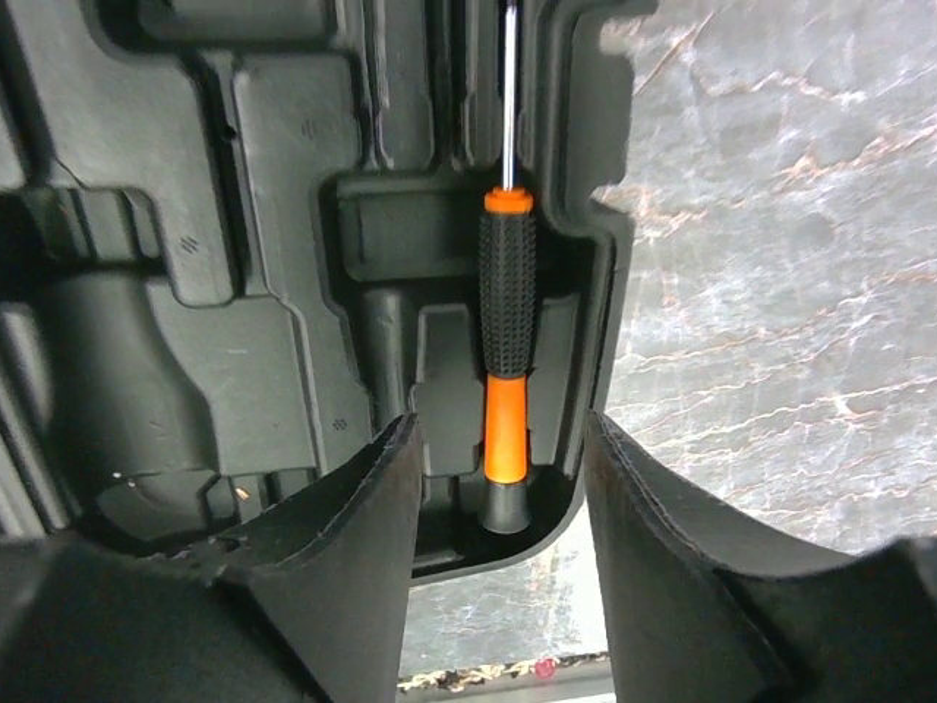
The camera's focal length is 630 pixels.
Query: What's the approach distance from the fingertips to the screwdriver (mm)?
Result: Depth-wise, along the approach, the screwdriver lies in front of the fingers by 32 millimeters.
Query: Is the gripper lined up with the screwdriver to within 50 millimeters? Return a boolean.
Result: True
